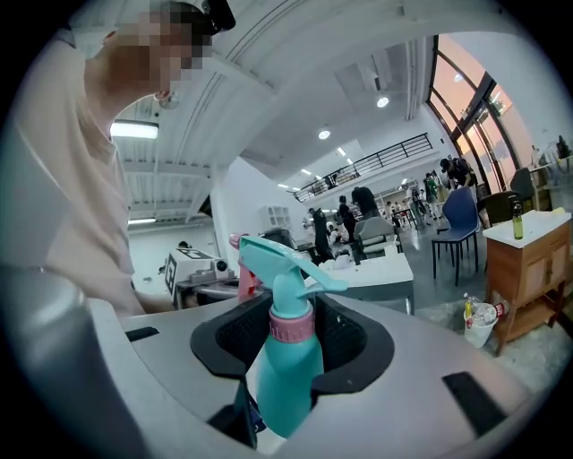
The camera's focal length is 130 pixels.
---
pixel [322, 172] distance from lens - 8.15 m.
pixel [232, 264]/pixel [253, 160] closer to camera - Pixel [232, 264].
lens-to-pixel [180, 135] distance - 1.36 m.
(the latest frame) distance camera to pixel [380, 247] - 1.34 m.
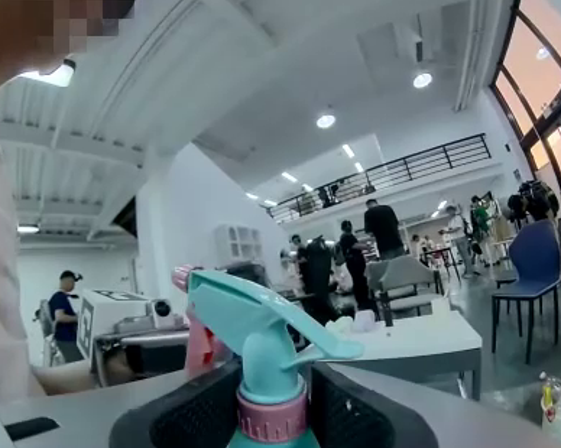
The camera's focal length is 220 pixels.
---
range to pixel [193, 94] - 1.80 m.
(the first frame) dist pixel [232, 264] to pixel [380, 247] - 2.05 m.
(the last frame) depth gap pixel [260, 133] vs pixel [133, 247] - 2.58 m.
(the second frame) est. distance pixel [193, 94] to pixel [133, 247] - 4.14 m.
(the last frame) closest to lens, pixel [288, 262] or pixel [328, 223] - Pixel [288, 262].
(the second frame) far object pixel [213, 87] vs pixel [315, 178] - Pixel [315, 178].
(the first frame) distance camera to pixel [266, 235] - 2.17 m.
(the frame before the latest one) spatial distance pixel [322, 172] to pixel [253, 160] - 4.28 m.
